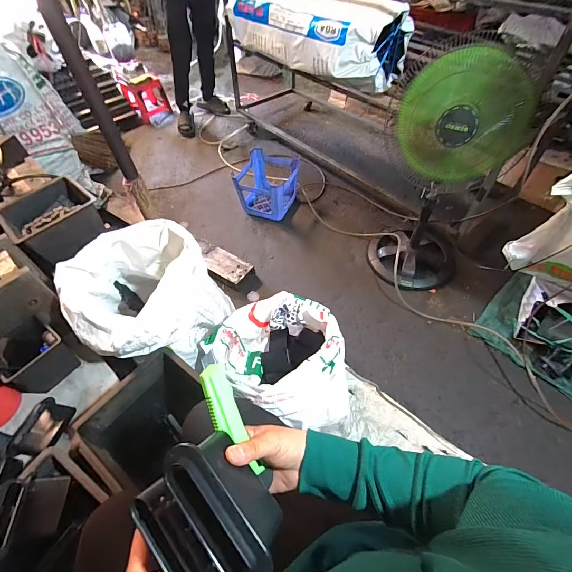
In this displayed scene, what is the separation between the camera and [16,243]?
2.912 ft

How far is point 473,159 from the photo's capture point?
1.12 m

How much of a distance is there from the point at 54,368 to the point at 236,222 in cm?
115.5

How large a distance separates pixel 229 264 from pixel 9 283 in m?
0.87

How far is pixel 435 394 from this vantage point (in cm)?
121.4

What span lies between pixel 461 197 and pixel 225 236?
1309mm

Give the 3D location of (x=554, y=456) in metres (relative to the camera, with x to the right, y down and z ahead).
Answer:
(0.868, 0.552, 1.046)

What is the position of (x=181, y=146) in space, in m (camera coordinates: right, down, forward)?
(-0.729, -0.971, 2.248)

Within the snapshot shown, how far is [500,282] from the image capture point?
4.647ft

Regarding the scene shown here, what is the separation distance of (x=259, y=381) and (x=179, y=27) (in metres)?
2.19

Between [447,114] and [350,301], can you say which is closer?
[447,114]

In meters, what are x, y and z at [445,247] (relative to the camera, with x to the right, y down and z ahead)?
(0.745, -0.179, 1.508)

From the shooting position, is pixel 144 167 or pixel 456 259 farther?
pixel 144 167

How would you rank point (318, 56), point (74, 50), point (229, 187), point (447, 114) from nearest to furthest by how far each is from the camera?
point (447, 114) → point (74, 50) → point (318, 56) → point (229, 187)

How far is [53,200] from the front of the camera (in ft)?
3.49

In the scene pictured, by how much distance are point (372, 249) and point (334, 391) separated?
2.640 ft

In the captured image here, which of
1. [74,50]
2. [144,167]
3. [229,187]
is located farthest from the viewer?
[144,167]

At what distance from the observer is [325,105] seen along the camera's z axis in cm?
256.5

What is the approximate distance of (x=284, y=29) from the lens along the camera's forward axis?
1552 mm

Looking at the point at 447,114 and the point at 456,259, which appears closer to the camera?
the point at 447,114

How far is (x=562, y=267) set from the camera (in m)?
1.09

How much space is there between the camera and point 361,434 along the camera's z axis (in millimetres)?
1116

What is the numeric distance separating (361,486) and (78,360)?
79.7cm
